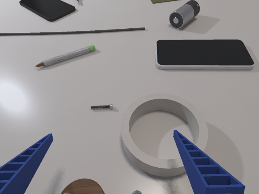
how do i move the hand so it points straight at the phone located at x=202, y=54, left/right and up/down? Right by 13.6 cm / up by 4.8 cm.
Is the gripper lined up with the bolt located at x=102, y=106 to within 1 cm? No.
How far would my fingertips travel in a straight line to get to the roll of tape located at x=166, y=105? About 9.8 cm.
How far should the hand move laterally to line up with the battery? Right by 12.1 cm.
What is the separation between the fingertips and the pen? About 20.7 cm.
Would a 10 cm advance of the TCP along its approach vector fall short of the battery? Yes.
